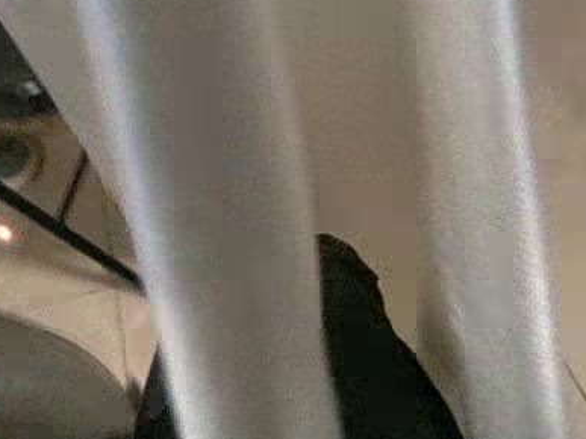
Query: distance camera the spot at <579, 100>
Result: Roughly 1005 mm.
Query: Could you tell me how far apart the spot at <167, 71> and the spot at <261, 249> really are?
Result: Roughly 27 mm.
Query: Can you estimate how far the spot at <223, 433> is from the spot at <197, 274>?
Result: Roughly 20 mm.
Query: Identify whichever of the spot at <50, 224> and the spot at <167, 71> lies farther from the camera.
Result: The spot at <50, 224>.
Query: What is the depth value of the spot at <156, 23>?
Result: Roughly 81 mm.
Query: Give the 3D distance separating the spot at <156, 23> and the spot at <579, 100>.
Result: Roughly 1046 mm.
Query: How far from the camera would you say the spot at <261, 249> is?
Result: Roughly 81 mm.
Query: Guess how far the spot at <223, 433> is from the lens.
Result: Roughly 73 mm.
